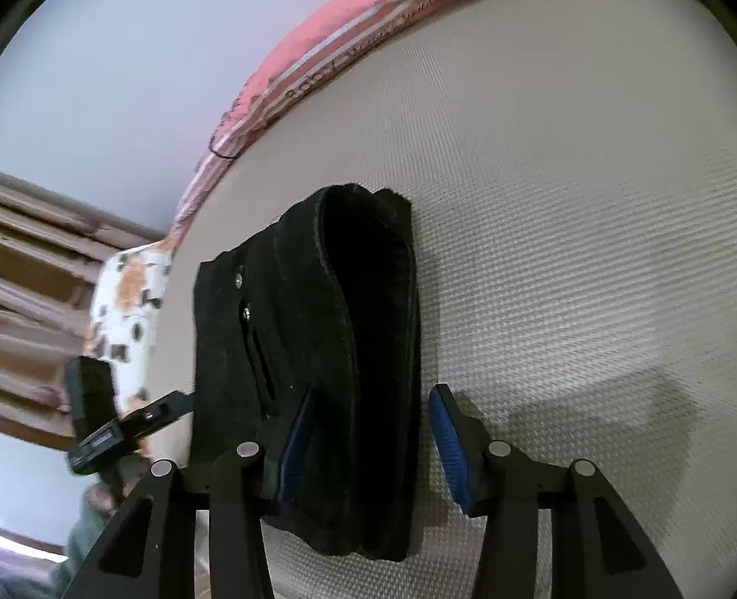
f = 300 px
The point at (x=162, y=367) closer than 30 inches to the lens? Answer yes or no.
yes
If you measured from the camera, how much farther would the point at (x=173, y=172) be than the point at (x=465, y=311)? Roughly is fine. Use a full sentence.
Compared with the point at (x=465, y=311), the point at (x=173, y=172) is farther from the lens by 24 inches.
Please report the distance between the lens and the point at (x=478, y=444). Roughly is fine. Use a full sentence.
The range from the camera to the point at (x=478, y=444) is 3 inches.
